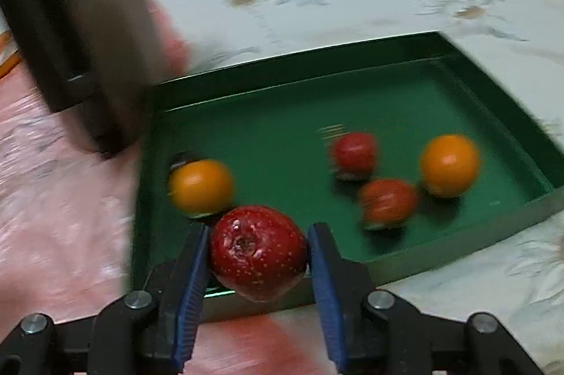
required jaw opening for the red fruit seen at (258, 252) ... 3.1 cm
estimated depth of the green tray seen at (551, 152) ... 19.5 cm
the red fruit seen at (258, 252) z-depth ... 10.2 cm
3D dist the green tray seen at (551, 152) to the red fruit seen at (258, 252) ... 23.6 cm
